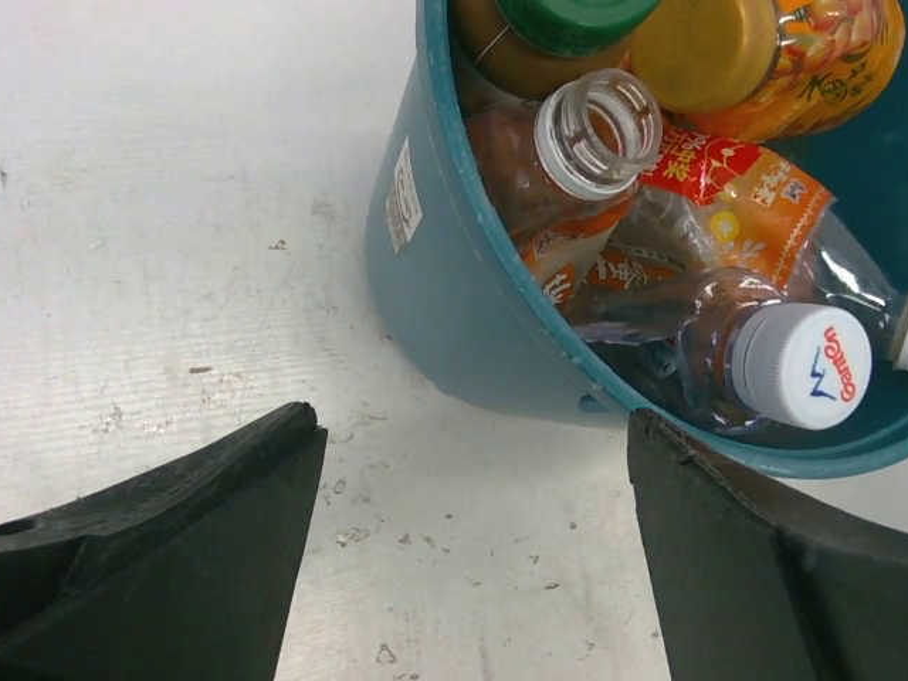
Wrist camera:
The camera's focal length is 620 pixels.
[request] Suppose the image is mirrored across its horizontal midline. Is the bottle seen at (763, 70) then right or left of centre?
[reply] Right
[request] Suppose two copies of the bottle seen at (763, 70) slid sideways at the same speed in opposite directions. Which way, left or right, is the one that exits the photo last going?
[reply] Left
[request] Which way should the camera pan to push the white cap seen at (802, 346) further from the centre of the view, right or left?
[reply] Left
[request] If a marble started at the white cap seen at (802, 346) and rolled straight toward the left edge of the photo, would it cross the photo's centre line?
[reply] Yes
